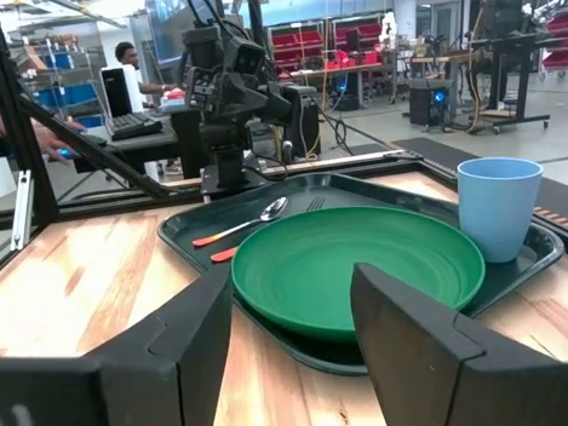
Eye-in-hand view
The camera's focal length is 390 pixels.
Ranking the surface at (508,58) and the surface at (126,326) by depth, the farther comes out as the surface at (508,58).
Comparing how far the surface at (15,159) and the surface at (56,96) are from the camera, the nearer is the surface at (15,159).
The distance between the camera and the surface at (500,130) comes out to 15.2 ft.
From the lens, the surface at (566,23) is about 16.1 ft away.
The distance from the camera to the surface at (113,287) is 1.6 ft.
